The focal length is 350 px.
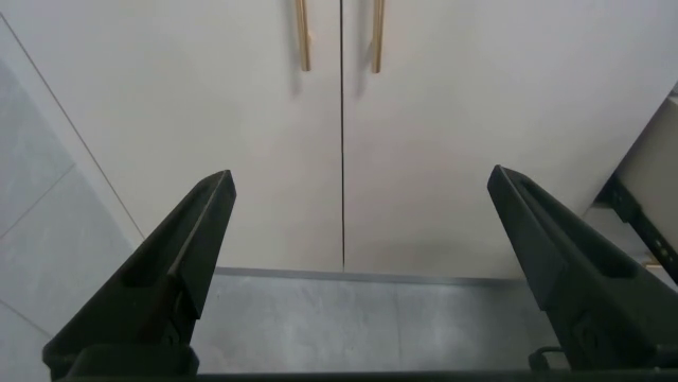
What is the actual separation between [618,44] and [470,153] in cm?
18.4

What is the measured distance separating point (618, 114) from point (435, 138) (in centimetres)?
21.4

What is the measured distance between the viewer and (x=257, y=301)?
0.734 m

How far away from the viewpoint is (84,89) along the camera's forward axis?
16.84 inches

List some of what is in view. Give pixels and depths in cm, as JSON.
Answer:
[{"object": "double cabinet doors", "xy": [341, 138], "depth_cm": 45.1}]

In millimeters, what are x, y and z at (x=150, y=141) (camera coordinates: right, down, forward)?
(-258, -72, 475)

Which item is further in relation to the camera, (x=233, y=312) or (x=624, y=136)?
(x=233, y=312)

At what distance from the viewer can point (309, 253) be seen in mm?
623

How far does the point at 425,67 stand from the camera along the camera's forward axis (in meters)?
0.381

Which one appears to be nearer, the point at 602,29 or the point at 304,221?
the point at 602,29

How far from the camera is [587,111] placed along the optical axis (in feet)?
1.348

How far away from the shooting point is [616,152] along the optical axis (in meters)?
0.449

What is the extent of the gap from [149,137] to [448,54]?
39.6 cm

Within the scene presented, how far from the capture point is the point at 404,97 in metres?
0.407

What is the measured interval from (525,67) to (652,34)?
11.9cm

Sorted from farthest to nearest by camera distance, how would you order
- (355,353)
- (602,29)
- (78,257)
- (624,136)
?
(355,353), (78,257), (624,136), (602,29)

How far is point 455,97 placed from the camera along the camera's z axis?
404 millimetres

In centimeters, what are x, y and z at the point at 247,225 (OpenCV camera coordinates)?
(-15.3, 5.2, 58.3)
